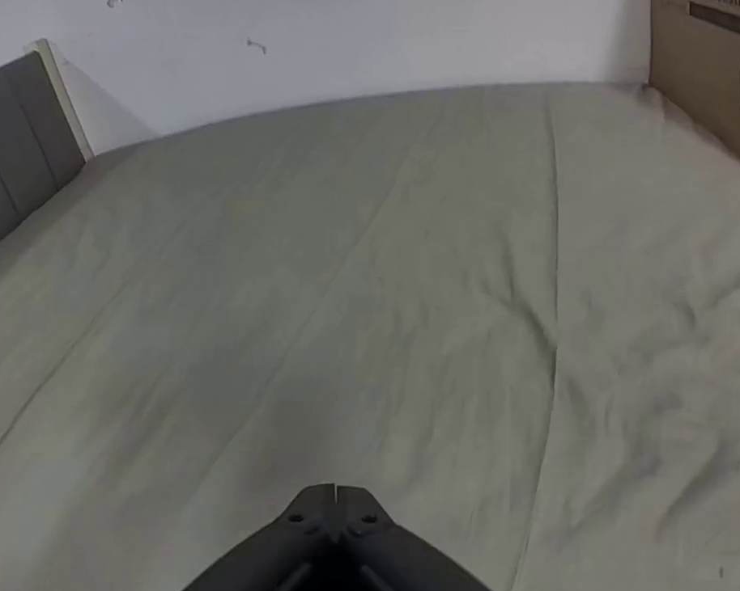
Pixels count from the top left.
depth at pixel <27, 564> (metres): 0.246
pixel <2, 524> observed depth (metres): 0.273
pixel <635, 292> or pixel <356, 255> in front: pixel <635, 292>
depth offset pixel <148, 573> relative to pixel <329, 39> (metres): -0.683
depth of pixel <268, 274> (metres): 0.494
